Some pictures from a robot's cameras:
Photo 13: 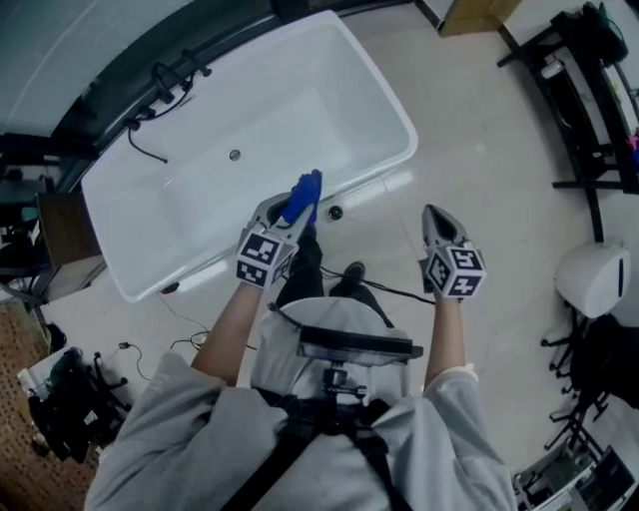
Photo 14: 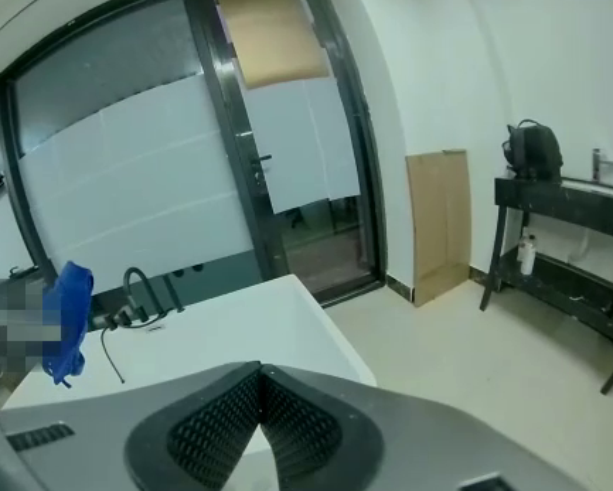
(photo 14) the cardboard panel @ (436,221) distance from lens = 1.3 metres
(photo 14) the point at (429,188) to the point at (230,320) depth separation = 0.3 metres
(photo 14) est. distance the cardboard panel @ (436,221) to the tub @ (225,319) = 1.3 metres
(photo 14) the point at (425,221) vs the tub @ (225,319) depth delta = 0.4 metres
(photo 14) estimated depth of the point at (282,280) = 0.9 metres
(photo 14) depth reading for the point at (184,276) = 1.2 metres
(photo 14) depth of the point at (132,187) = 1.0 metres
